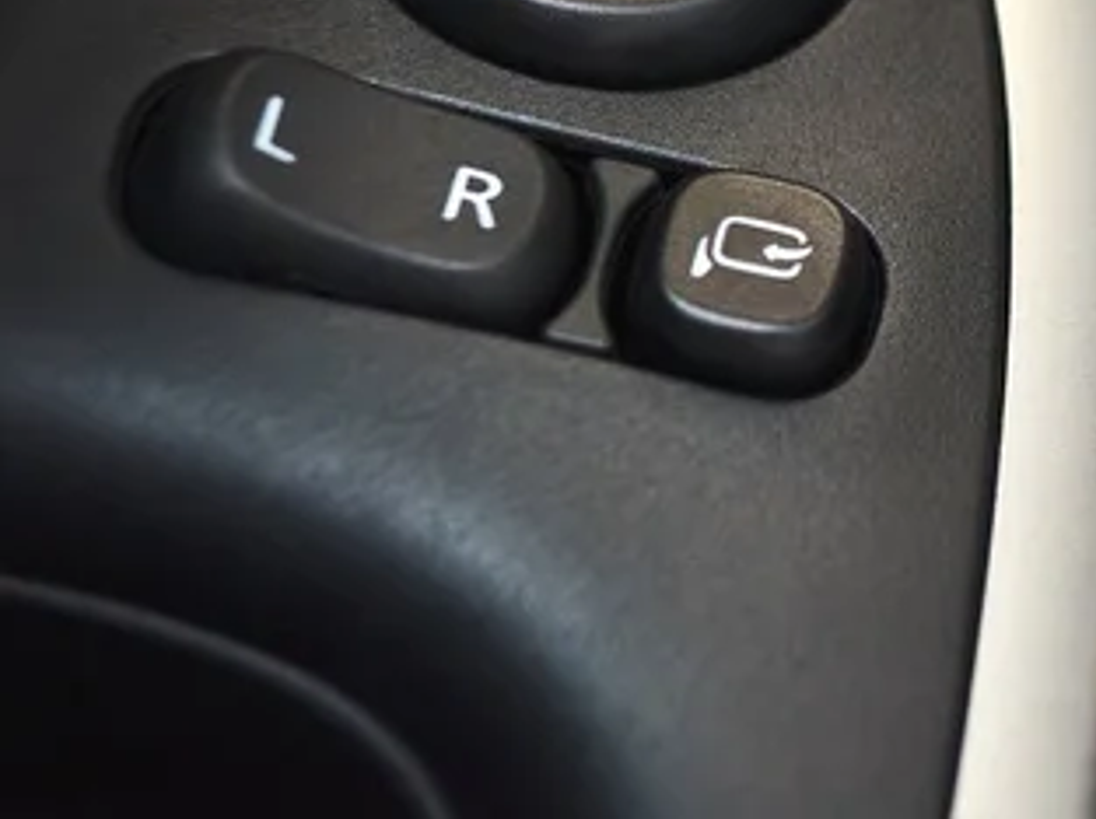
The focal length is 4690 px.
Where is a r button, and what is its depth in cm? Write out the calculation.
Position in the image: (351, 194)
Edges: (141, 141), (579, 250)
Apparent span = sqrt((579 - 141)^2 + (250 - 141)^2) = 451 px
Real span: about 2.3 cm
Depth = focal length * real span / apparent span = 4690 * 2.3 / 451 = 23.9 cm
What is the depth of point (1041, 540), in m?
0.245
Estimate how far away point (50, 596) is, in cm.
24.6
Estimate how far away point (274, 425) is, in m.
0.242
